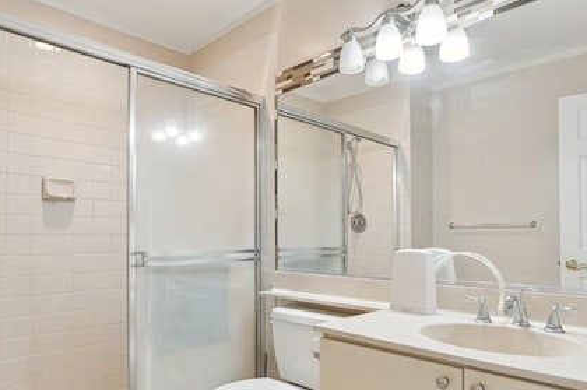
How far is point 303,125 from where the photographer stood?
220 centimetres

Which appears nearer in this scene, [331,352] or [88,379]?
[331,352]

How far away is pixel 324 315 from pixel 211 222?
784mm

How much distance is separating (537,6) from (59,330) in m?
2.81

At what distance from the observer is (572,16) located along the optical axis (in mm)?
1371

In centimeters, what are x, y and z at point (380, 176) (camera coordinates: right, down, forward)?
(39, -8, 183)

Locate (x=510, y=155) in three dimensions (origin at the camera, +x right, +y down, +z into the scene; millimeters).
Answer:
(784, -137, 1476)

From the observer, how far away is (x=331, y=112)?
2.04m

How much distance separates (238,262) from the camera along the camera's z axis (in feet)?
7.31

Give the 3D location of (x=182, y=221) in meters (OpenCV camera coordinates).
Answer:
(-0.56, 0.14, 2.04)

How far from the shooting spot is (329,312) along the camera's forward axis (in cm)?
184

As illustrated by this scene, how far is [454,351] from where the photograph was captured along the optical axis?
987mm

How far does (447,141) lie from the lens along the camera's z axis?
165 centimetres

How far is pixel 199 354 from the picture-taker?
204 cm

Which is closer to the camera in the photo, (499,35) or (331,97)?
(499,35)

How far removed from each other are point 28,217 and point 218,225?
1.10 meters

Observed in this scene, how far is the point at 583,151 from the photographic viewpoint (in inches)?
51.6

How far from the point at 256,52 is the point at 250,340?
5.48 feet

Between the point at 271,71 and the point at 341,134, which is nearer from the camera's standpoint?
the point at 341,134

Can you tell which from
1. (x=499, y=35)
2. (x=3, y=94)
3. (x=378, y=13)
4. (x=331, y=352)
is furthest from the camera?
(x=3, y=94)

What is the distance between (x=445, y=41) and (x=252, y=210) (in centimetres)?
128

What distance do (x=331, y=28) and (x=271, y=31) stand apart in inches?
17.9

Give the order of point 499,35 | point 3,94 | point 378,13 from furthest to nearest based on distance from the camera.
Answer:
point 3,94 > point 378,13 > point 499,35
